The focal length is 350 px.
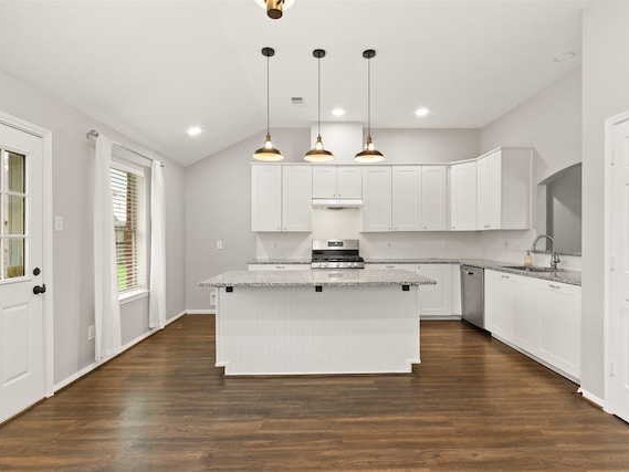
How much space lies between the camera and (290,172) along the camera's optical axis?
5444mm

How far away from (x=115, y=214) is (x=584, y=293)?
4.75 meters

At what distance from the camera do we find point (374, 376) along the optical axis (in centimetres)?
321

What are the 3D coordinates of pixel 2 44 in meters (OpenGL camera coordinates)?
(-2.02, 1.24, -2.34)

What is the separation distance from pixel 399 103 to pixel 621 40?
2.58 meters

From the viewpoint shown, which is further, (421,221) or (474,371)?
(421,221)

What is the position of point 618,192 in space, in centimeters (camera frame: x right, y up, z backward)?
(213, 30, -239)

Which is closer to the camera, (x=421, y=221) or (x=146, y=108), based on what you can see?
(x=146, y=108)

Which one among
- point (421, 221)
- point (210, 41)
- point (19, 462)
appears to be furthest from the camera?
point (421, 221)

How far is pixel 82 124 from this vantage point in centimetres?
334

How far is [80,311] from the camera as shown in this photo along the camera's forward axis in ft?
10.7

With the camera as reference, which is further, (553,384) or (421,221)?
(421,221)

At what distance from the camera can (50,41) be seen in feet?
8.13

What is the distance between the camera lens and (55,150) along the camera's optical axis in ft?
9.78

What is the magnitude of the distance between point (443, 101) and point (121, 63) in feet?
12.3

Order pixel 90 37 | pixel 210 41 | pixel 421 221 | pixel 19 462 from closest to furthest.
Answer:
pixel 19 462 → pixel 90 37 → pixel 210 41 → pixel 421 221

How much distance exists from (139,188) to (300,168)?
225 cm

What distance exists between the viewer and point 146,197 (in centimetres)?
471

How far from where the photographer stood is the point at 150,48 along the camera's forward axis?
2928 millimetres

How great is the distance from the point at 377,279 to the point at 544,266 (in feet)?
7.95

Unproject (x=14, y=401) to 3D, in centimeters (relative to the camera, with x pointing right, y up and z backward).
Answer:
(-214, -119, -257)

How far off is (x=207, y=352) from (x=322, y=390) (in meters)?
1.63

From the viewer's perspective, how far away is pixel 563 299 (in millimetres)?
3055
